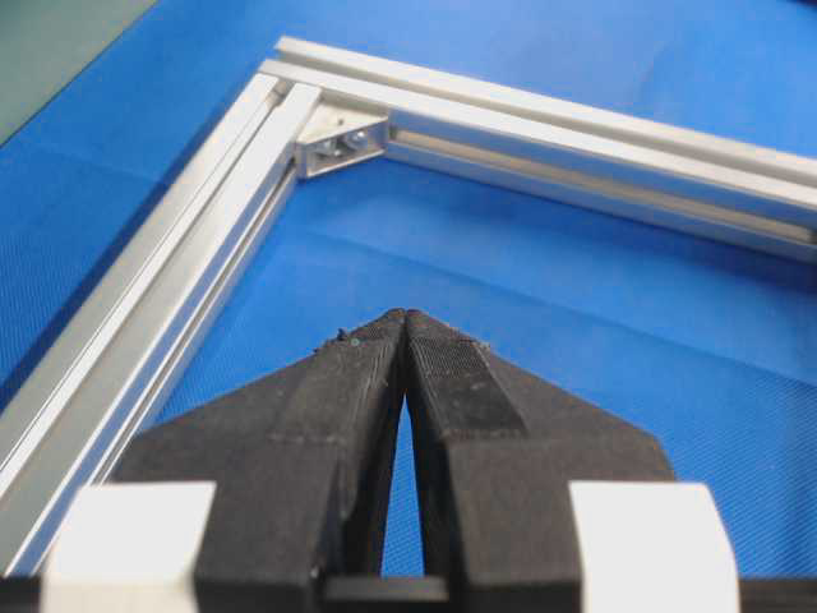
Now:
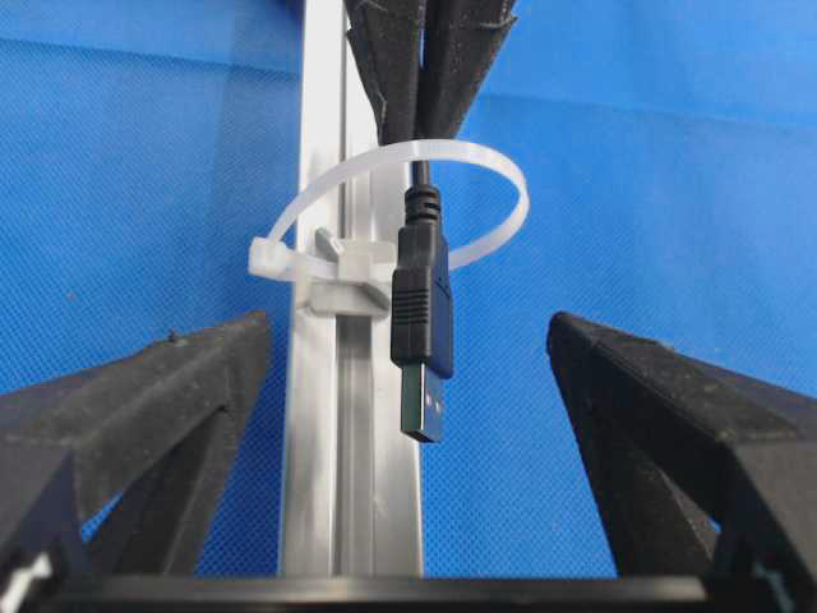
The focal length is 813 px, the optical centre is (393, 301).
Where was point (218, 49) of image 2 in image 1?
[813, 374]
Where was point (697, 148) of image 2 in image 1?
out of view
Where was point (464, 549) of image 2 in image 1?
out of view
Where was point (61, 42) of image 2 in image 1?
[675, 343]
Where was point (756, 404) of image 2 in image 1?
on the gripper
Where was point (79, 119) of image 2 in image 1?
[699, 422]
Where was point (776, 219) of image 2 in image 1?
out of view
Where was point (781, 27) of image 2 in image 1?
out of view
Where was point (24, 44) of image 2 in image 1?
[645, 339]
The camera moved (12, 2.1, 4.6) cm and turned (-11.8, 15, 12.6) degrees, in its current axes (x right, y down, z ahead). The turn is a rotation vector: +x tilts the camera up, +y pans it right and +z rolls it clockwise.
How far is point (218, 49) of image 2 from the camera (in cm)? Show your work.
Same point in image 1: (813, 374)
Lens distortion: small
With the camera's turn undone = (813, 374) rotated by (11.8, -15, -12.6) degrees = (562, 143)
Shift in x = 562 - 218 = 344 px
Pixels from centre = 562 - 393 = 169 px
Depth = (focal length * move right - pixels from centre * move ahead) / shift = (813 * 12 - 169 * 4.6) / 344 = (9756 - 777.4) / 344 = 8978.6 / 344 = 26.1 cm
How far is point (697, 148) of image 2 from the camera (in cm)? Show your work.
Same point in image 1: out of view, so can't triangulate
Depth ≈ 26.6 cm
